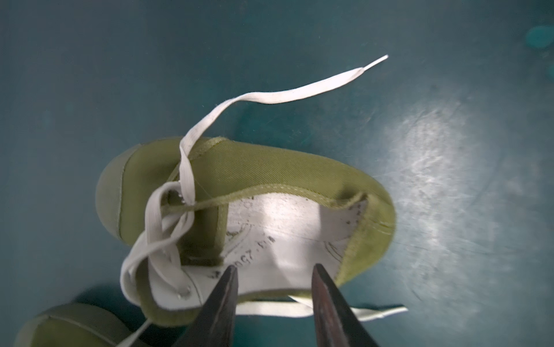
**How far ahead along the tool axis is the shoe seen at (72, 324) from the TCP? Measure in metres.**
Approx. 0.048 metres.

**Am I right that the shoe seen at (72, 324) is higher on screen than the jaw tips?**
No.

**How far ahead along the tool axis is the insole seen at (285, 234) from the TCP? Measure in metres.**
Approx. 0.053 metres.

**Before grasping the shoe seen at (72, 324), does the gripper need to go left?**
Yes

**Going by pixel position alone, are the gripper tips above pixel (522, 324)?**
Yes.

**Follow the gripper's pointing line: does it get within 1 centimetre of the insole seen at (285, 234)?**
No

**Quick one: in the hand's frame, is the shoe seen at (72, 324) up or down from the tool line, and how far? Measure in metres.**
Down: 0.138 metres.

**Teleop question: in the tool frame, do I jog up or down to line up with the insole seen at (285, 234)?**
Down.

